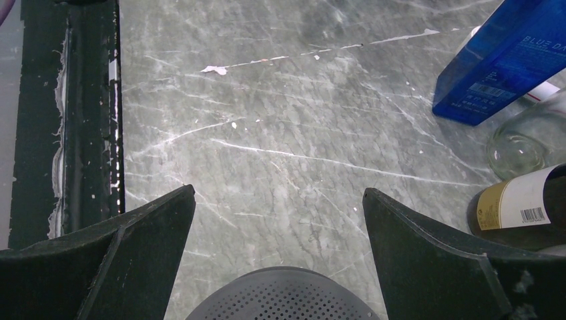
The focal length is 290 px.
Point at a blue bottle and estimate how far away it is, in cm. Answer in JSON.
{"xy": [512, 56], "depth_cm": 24.5}
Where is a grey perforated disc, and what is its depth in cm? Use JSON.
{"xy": [279, 293], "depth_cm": 23.3}
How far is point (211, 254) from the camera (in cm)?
30.5
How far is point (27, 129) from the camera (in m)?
0.34
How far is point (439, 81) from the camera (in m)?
0.36
